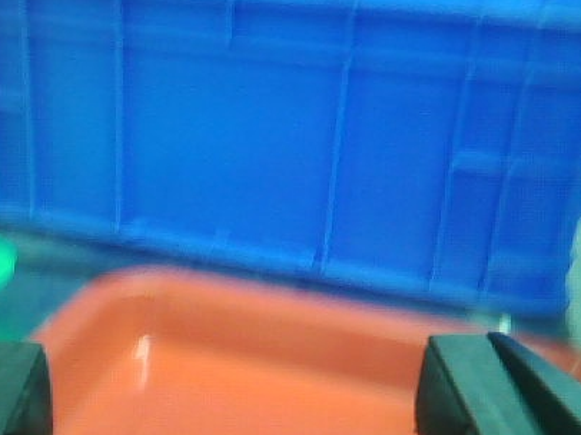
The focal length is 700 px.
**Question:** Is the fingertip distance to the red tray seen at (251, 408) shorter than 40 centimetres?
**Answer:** Yes.

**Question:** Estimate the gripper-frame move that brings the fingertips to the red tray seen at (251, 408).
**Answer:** Right: 0.7 centimetres, down: 12.6 centimetres, forward: 15.5 centimetres.

